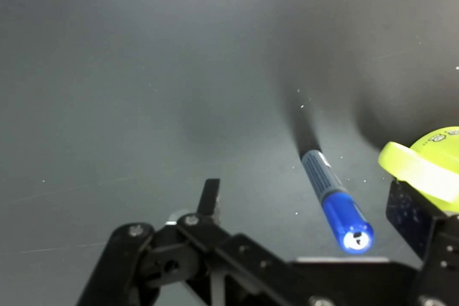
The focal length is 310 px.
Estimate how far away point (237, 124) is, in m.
0.258
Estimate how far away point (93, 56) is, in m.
0.247
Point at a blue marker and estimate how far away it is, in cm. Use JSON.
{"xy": [351, 228], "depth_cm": 14.3}
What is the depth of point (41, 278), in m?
0.310
